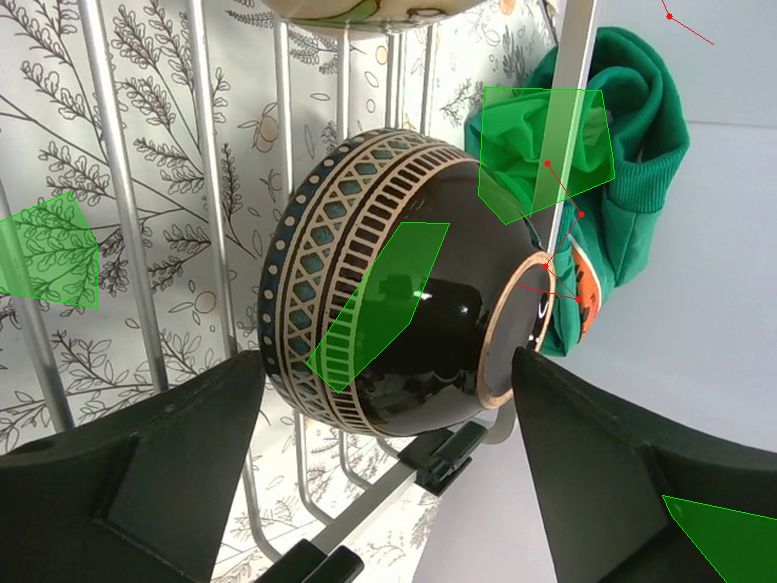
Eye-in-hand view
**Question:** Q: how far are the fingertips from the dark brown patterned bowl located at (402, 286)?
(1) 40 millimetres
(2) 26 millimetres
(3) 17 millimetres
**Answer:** (1) 40 millimetres

